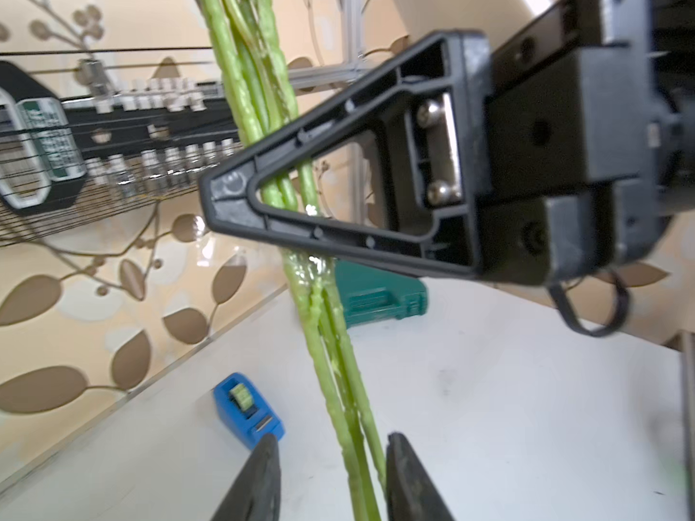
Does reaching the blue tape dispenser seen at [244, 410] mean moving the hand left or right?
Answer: left
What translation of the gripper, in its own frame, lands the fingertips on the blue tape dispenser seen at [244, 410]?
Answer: left by 13.0 cm, down by 29.6 cm, forward by 27.0 cm
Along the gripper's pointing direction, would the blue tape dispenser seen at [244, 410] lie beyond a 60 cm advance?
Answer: no
